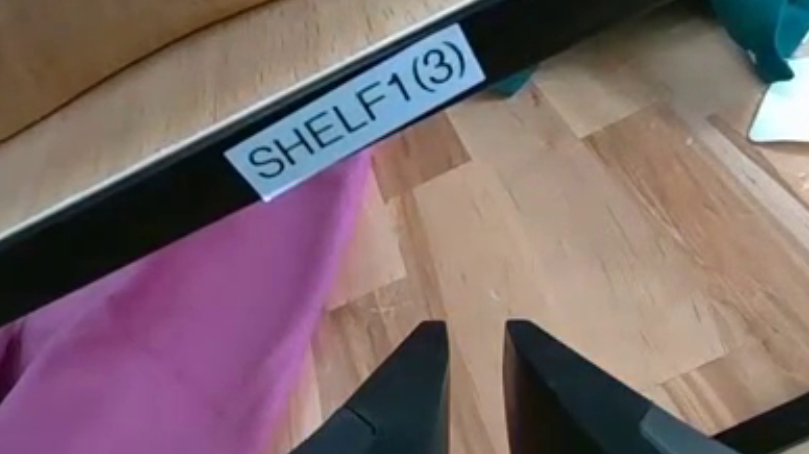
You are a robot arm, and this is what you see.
**What would it take, sideways and vertically, for the arm to point at the white tag located at (430, 73)?**
Translate 0.9 cm left and 4.5 cm up.

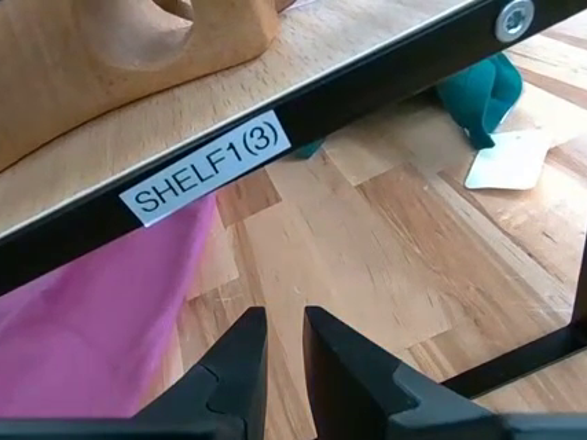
**What would it take, sideways and vertically, for the arm to point at the small white tag located at (507, 164)?**
Translate 13.3 cm right and 1.3 cm up.

